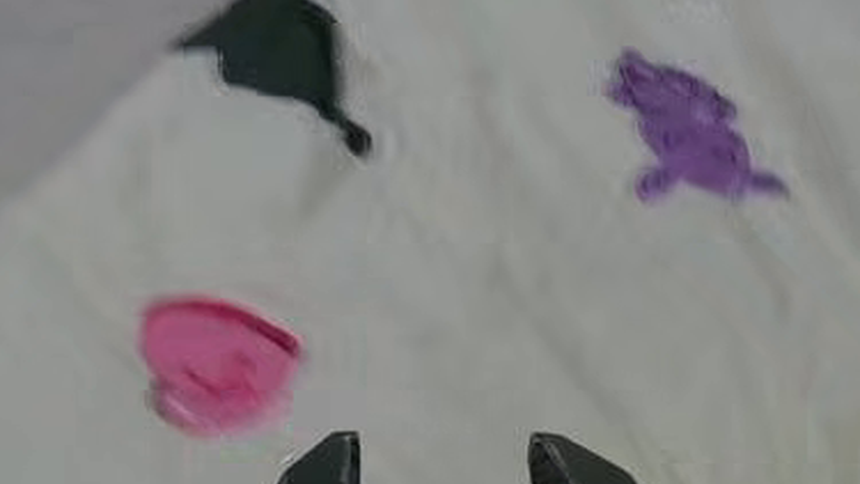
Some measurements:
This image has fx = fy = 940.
1. How wide must the gripper open to fit around the pink heart? No need to be exact.
6 centimeters
2. distance camera the pink heart
No need to be exact.
37 centimeters
